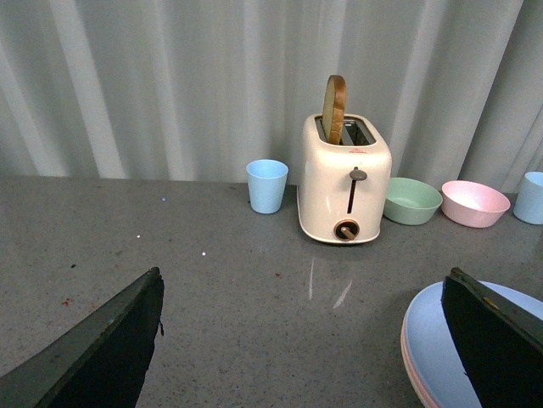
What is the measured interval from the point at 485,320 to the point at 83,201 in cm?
73.1

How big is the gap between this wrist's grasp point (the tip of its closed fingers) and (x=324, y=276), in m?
0.420

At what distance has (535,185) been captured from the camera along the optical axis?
2.081ft

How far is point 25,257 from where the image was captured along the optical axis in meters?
0.521

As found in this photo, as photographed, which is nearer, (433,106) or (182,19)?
(182,19)

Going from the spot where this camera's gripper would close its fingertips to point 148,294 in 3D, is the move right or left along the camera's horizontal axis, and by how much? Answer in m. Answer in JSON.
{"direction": "left", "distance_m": 0.041}

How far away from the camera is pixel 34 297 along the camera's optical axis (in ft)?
1.491

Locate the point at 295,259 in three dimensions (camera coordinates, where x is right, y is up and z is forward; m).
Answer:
(0.039, -0.080, 0.538)

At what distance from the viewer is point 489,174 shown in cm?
72.8

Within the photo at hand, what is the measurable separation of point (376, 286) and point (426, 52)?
432 millimetres

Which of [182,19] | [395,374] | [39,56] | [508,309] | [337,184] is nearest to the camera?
[508,309]

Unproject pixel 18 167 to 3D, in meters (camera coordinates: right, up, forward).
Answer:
(-0.567, 0.092, 0.752)

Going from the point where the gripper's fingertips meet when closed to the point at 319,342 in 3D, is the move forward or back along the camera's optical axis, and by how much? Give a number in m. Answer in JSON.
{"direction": "forward", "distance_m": 0.306}

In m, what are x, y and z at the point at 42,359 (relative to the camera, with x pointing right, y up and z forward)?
(-0.043, -0.028, 0.063)

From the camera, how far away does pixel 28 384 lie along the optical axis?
2.27 inches

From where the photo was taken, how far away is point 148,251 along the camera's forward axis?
0.544m

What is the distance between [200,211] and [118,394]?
586 mm

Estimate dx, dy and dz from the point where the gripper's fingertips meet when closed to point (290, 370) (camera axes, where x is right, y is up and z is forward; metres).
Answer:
(0.013, -0.157, 0.273)

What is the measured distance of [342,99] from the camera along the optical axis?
52.3cm

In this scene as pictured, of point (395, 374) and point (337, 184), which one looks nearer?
point (395, 374)

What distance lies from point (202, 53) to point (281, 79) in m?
0.154

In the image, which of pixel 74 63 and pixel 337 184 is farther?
pixel 74 63

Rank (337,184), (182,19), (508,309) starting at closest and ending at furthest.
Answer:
1. (508,309)
2. (337,184)
3. (182,19)

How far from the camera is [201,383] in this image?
0.359 m

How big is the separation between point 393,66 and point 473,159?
0.281 m

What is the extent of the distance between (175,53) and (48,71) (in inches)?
10.56

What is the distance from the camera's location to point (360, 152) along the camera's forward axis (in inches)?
19.58
